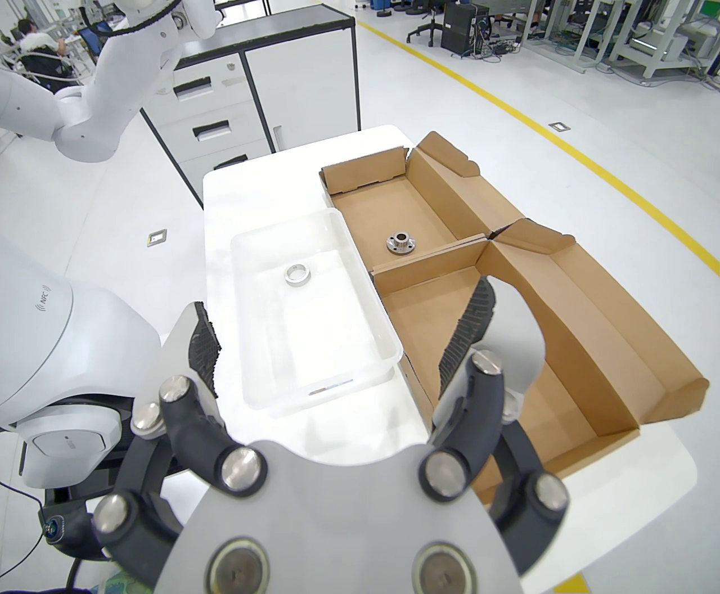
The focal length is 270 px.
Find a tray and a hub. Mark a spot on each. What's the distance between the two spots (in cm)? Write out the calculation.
Tray: at (369, 281), depth ≈ 38.8 cm
Hub: at (399, 243), depth ≈ 52.7 cm
Offset across the image ≈ 10.3 cm
Depth offset = 52.7 − 38.8 = 13.9 cm
Straight-line distance = √(offset across the image² + depth offset²) = √(10.3² + 13.9²) = 17.3 cm
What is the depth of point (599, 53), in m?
2.504
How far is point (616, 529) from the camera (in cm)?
27.2
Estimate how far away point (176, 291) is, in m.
1.336
